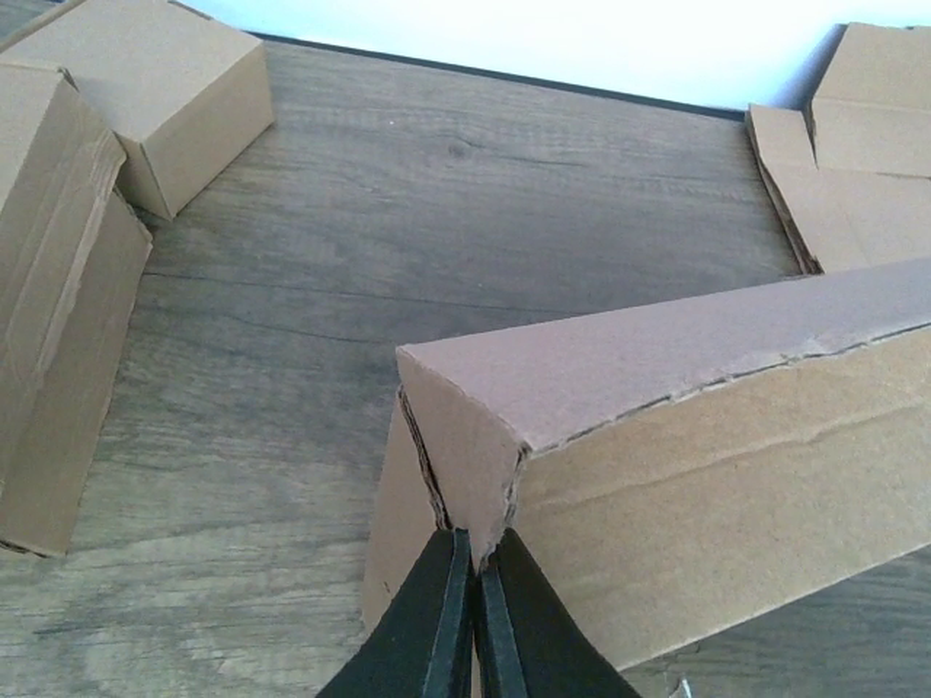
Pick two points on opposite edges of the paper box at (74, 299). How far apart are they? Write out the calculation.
Actual size ≈ 19.9 cm
Edges: (74, 90), (74, 516)
Size in the image = 516 - 90 = 426 px
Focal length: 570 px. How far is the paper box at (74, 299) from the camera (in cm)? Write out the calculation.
Distance = focal length · actual size / size in the image = 570 · 19.9 / 426 = 26.6 cm
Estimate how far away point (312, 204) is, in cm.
37.8
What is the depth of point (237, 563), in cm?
26.8
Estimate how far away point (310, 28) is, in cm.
46.9
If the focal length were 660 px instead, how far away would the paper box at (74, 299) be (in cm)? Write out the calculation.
Distance = focal length · actual size / size in the image = 660 · 19.9 / 426 = 30.8 cm
